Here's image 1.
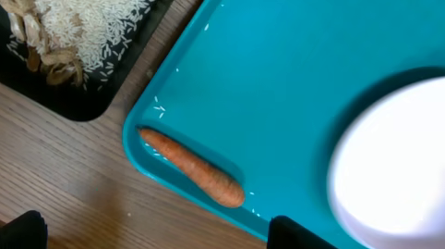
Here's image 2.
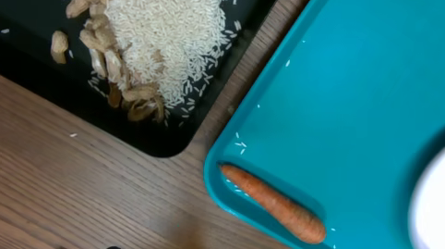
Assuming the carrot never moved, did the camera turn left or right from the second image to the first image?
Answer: right
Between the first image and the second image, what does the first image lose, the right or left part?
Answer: left
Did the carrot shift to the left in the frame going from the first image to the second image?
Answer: no
